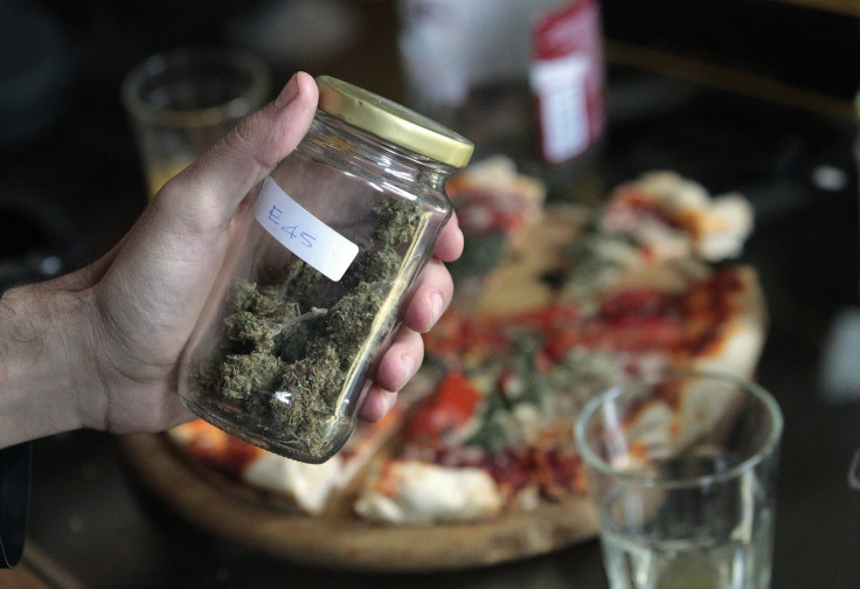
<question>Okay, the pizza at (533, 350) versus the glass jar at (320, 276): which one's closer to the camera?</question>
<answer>The glass jar, I think.</answer>
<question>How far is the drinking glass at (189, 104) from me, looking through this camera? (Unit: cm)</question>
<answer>It's about 99.3 centimetres away.</answer>
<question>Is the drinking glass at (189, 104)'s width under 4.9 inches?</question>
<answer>Yes.</answer>
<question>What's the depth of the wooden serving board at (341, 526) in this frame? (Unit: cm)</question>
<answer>It's roughly 73.8 centimetres from the lens.</answer>
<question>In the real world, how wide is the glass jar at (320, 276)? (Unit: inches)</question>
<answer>It's about 2.7 inches across.</answer>
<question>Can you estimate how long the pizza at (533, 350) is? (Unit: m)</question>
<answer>It comes to about 0.305 metres.</answer>
